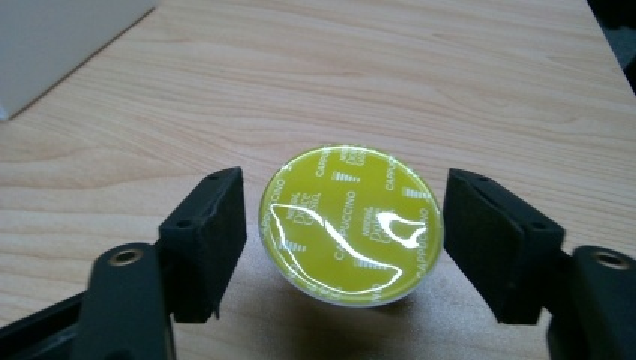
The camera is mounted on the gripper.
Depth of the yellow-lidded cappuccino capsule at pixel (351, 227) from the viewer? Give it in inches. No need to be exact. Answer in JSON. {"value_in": 4}
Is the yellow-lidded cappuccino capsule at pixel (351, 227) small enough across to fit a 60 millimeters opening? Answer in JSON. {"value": true}
